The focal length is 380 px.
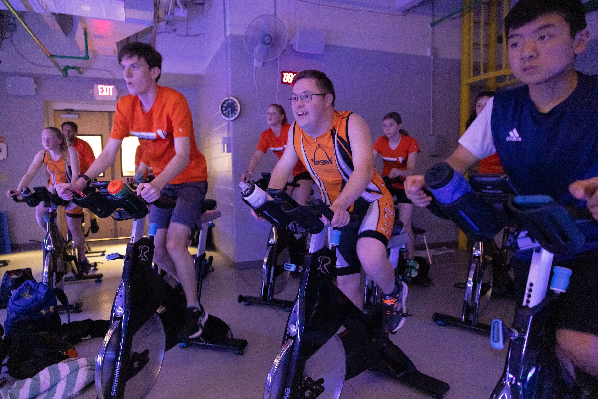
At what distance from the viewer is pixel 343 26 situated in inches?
189

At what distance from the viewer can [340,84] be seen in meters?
4.82

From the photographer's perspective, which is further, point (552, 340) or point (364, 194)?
point (364, 194)

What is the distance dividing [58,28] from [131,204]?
5.41 metres

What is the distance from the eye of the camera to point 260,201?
1.26 meters

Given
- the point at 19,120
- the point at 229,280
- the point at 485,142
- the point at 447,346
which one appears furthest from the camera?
the point at 19,120

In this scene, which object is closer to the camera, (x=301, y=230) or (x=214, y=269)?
(x=301, y=230)

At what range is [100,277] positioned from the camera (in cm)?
403

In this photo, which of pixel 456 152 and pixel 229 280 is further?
pixel 229 280

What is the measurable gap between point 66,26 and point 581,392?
667 cm

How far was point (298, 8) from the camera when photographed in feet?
14.8

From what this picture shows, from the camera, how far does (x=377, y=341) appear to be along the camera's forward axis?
1.87 metres

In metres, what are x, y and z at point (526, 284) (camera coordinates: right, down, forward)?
(0.67, 0.25, 1.12)

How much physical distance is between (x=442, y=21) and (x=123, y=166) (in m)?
5.66

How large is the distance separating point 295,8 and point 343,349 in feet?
13.5

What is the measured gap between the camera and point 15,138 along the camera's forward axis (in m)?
5.77

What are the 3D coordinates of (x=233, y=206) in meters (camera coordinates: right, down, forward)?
(-0.77, 0.08, 4.44)

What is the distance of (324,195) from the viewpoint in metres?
2.12

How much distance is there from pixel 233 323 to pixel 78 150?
3013 mm

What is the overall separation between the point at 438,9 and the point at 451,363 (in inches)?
190

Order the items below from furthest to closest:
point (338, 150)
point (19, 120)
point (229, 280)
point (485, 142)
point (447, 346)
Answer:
point (19, 120), point (229, 280), point (447, 346), point (338, 150), point (485, 142)

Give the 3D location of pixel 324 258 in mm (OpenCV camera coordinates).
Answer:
(103, 233, 1506)

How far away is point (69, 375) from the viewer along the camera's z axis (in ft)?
6.38
